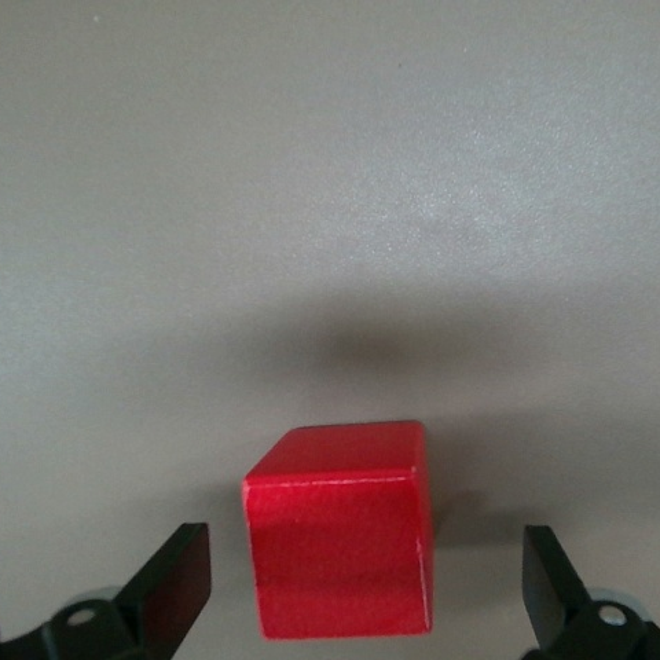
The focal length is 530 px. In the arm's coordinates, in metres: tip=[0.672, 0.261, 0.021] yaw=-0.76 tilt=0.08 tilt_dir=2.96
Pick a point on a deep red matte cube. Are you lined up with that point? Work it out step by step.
Deep red matte cube: pixel (338, 528)
Spot straight below the gripper: (368, 537)
Error right in the image ≈ -0.006 m
Error up in the image ≈ 0.011 m
Image right, in the arm's axes = (cos(yaw), sin(yaw)) = (cos(-0.76), sin(-0.76)) = (0.725, -0.689)
Image up, in the arm's axes = (-sin(yaw), cos(yaw)) = (0.689, 0.725)
Move = error right × image right + error up × image up = -0.006 × (0.725, -0.689) + 0.011 × (0.689, 0.725) = (0.003, 0.012) m
New position = tip + move = (0.672, 0.261) + (0.003, 0.012) = (0.675, 0.273) m
Distance to move = √(0.003² + 0.012²) = 0.012 m
Lined up (within 0.02 m)? 0.012 < 0.02, so yes
